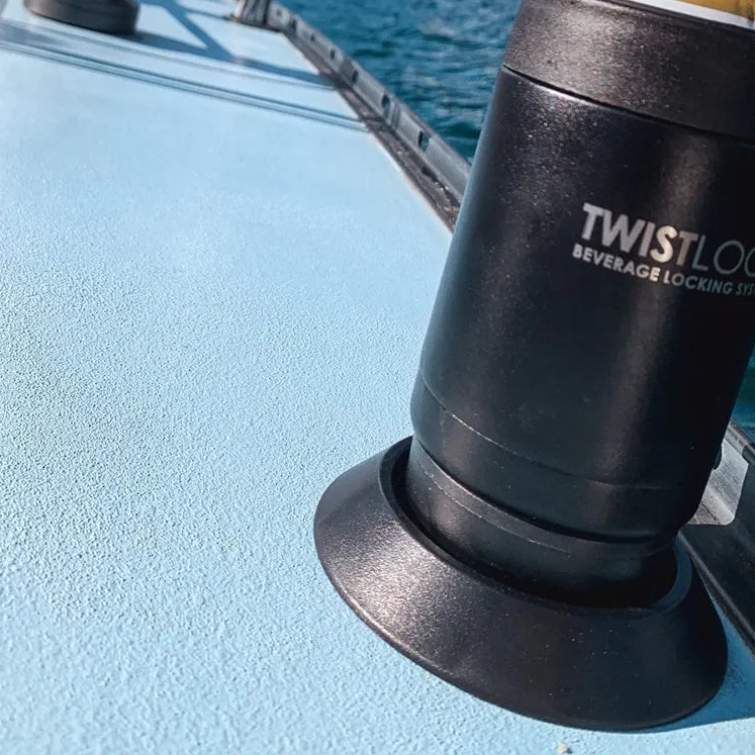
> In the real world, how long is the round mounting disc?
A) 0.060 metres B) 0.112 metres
B
